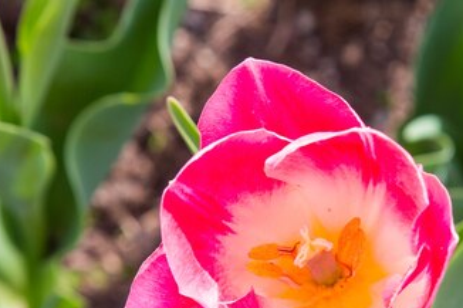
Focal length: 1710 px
Input: What distance separates the flower center at pixel (321, 273) from the camera, in centimetres? Just the number.
Output: 37.7
Input: Report the depth value at the spot at pixel (398, 251). (in centimetres) Just the number.
Output: 36.5
Input: I want to know how far the spot at pixel (381, 17) is from the camera. (in centimetres) Just the number.
Output: 66.7
Input: Please tell me whether the spot at pixel (139, 304) or the spot at pixel (162, 132) is farther from the camera.
Output: spot at pixel (162, 132)
